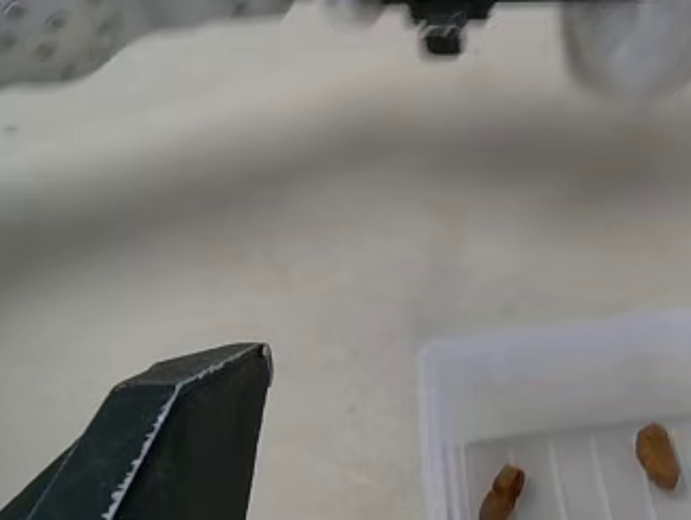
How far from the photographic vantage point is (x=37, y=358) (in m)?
0.302

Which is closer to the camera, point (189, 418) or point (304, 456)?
point (189, 418)

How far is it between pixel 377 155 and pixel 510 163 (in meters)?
0.053

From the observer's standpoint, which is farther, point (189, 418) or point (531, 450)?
point (531, 450)

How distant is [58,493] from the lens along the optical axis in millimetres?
68

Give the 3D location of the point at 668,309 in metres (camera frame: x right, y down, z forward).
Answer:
(0.107, 0.016, 0.268)

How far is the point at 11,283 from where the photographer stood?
0.327 metres

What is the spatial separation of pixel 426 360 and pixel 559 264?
0.209ft

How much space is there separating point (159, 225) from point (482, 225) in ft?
0.404

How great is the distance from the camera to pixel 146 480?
69mm

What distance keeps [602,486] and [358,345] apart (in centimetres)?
9.1

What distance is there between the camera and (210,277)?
12.33 inches

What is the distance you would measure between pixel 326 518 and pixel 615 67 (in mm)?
157

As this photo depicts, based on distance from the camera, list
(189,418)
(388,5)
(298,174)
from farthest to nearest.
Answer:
(298,174) > (388,5) > (189,418)

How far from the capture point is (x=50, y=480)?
69mm

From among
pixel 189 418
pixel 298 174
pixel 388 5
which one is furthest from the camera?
pixel 298 174

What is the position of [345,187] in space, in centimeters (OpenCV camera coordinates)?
(0.1, -2.8, 33.1)

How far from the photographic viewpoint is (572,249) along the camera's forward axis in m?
0.290

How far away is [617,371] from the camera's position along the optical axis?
0.249 m

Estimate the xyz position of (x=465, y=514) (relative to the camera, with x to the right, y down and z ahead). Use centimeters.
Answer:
(3.5, 7.4, 24.0)

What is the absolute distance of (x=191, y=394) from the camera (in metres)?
0.079

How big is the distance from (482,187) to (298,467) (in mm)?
127
